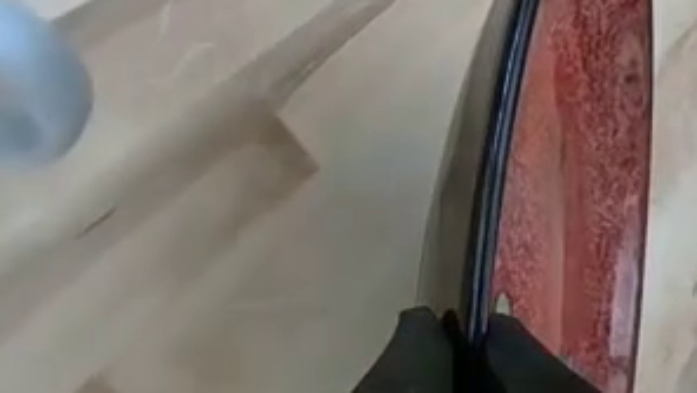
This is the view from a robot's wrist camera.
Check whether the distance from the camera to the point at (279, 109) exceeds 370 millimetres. No.
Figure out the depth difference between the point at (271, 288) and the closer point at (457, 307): 157 millimetres.
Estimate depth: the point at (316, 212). 272 millimetres.
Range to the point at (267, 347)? 247 millimetres.
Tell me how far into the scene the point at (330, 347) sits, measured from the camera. 259 millimetres.
